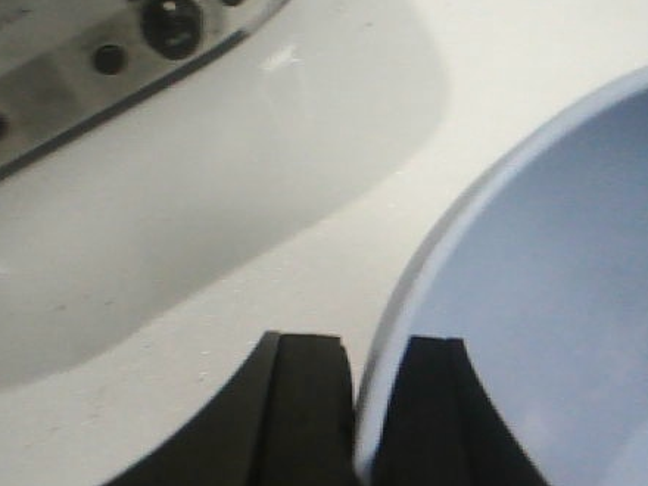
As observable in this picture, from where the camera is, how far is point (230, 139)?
354 millimetres

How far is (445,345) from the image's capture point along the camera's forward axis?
0.111m

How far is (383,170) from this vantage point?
344 millimetres

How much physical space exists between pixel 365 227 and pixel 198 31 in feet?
0.379

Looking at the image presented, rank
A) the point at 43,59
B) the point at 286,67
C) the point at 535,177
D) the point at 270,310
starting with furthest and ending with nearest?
the point at 286,67 > the point at 270,310 > the point at 43,59 > the point at 535,177

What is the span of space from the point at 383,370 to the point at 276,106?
271 millimetres

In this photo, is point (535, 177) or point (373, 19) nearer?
point (535, 177)

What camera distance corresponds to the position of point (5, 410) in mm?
337

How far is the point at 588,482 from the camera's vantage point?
155 mm

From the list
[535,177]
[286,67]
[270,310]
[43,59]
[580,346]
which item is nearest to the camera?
[535,177]

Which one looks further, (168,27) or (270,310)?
(270,310)

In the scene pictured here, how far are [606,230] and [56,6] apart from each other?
0.751 ft

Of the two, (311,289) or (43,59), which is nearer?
(43,59)

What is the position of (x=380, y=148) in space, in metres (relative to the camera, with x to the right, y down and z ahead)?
(0.027, -0.046, 0.347)

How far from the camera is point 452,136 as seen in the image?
0.345 metres

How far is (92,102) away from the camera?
326 mm

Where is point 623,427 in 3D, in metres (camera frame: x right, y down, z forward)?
(0.065, 0.040, 0.155)

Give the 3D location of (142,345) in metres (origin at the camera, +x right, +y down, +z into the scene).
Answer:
(-0.083, 0.047, 0.337)

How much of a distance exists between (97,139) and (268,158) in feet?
0.278

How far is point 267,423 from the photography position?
9.1 cm

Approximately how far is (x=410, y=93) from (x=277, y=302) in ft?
0.395

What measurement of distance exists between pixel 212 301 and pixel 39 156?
114 mm

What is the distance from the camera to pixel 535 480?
8.1 centimetres
